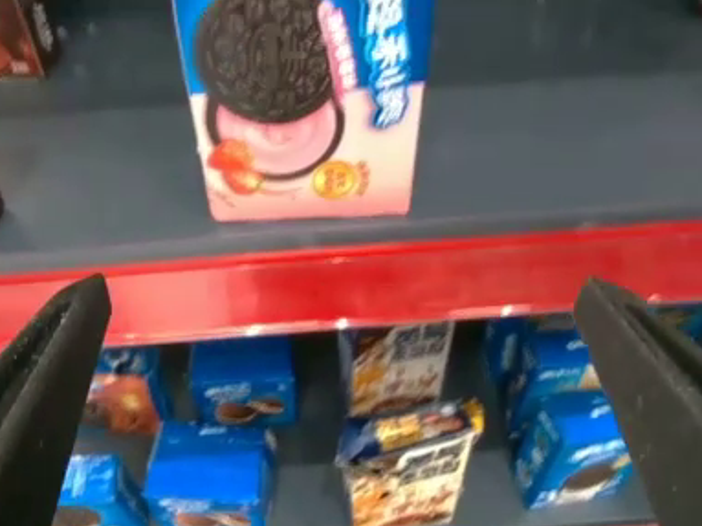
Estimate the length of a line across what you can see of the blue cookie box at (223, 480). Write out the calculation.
Actual span: about 12.0 cm
Endpoints: (150, 474), (272, 485)
Span in the image = sqrt((272 - 150)^2 + (485 - 474)^2) = 122 px
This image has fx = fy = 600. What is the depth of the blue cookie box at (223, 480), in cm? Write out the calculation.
Distance from the camera = focal length * actual span / span in the image = 600 * 12.0 / 122 = 59.0 cm
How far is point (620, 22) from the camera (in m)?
0.422
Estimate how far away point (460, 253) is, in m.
0.286
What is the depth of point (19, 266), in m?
0.296
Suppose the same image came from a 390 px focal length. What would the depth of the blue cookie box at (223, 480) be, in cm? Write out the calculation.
Distance from the camera = focal length * actual span / span in the image = 390 * 12.0 / 122 = 38.4 cm
